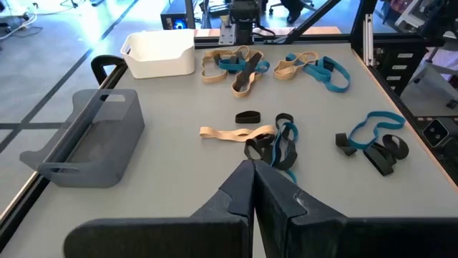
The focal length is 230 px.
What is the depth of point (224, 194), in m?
0.072
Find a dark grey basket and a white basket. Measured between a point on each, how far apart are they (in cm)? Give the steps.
Dark grey basket: pixel (94, 146), depth ≈ 47.2 cm
White basket: pixel (156, 51), depth ≈ 73.9 cm
Gap across the image ≈ 29.0 cm
Depth gap = 73.9 - 47.2 = 26.7 cm
Distance = sqrt(gap across the image^2 + depth gap^2) = sqrt(29.0^2 + 26.7^2) = 39.4 cm
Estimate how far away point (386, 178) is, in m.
0.396
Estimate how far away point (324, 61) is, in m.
0.655
